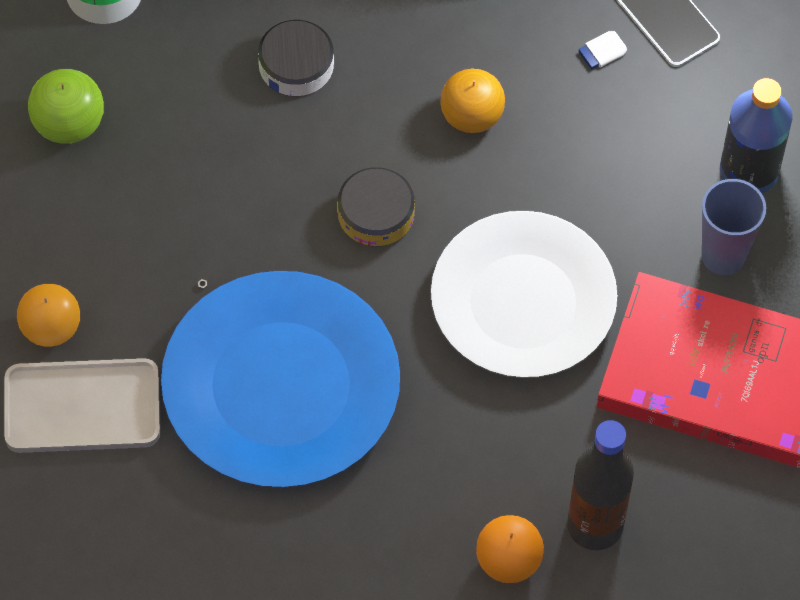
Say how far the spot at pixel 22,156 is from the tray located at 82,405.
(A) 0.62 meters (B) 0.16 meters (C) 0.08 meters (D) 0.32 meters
(D)
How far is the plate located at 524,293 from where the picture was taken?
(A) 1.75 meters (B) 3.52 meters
(B)
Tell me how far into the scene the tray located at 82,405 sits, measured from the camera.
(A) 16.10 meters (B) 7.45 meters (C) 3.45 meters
(C)
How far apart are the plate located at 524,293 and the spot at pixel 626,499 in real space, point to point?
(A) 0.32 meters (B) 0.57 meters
(A)
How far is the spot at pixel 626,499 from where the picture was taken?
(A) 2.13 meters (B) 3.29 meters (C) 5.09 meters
(B)
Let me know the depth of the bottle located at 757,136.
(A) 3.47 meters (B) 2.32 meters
(A)
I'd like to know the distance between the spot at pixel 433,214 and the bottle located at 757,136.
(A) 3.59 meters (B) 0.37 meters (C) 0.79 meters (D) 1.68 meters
(B)
